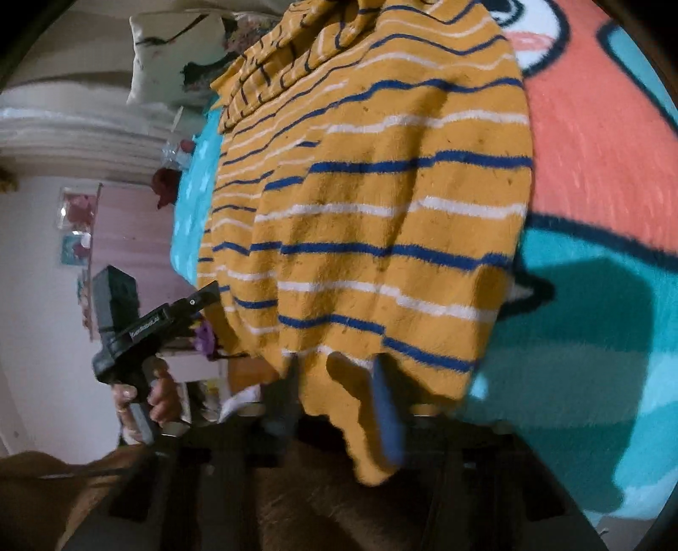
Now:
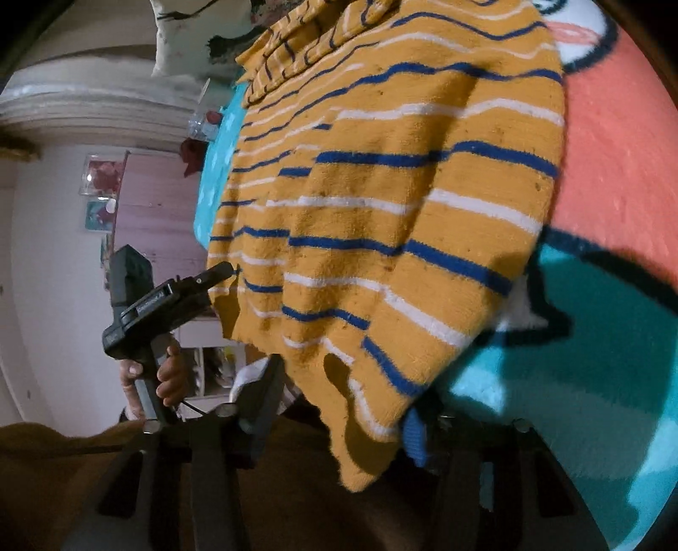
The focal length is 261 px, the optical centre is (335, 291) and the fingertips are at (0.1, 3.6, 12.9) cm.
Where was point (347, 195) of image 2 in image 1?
[342, 201]
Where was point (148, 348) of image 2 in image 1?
[140, 372]
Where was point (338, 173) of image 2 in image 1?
[333, 182]
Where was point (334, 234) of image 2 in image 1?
[330, 239]
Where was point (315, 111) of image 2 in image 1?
[295, 131]
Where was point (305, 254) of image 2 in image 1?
[301, 260]
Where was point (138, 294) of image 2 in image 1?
[126, 319]
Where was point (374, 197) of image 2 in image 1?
[365, 202]
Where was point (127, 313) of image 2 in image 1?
[118, 339]
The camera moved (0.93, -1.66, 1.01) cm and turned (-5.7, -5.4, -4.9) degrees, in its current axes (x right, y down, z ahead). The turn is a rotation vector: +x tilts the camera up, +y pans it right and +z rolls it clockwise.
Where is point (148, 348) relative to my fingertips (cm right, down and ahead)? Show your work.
Same point in image 1: (140, 372)
Lens distortion: too large to triangulate
Depth by eye ≈ 24.6 cm
Right of the camera ≈ -22.1 cm
Down from the camera ≈ 6.7 cm
From the fingertips = (right, down, depth) - fingertips = (-22.1, 6.7, 24.6) - (0.1, 3.6, 12.9) = (-22.2, 3.1, 11.7) cm
If I closed now, would that point be between the fingertips? no
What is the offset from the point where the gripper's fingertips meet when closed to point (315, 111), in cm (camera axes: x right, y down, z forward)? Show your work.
Same point in image 1: (295, 131)
Lens distortion: too large to triangulate
Depth by eye ≈ 16.7 cm
Right of the camera ≈ -1.5 cm
Down from the camera ≈ -14.0 cm
From the fingertips = (right, down, depth) - fingertips = (-1.5, -14.0, 16.7) - (0.1, 3.6, 12.9) = (-1.6, -17.6, 3.8) cm
If I closed now, would that point be between the fingertips? no
